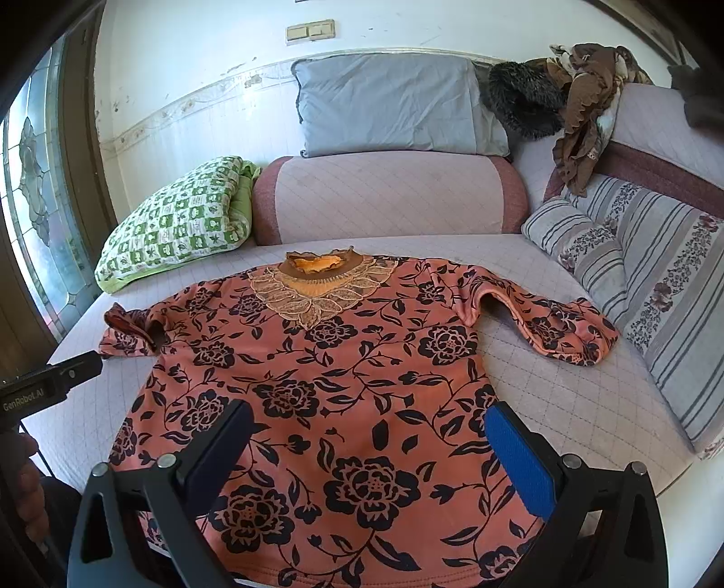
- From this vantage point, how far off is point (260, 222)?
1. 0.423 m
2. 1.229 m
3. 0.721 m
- 3. 0.721 m
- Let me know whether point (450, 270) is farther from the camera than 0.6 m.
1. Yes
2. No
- 2. No
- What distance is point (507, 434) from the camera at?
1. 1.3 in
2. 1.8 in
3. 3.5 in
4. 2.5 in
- 3. 3.5 in
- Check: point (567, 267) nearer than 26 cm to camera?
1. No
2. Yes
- 1. No
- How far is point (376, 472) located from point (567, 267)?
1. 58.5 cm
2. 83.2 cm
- 1. 58.5 cm
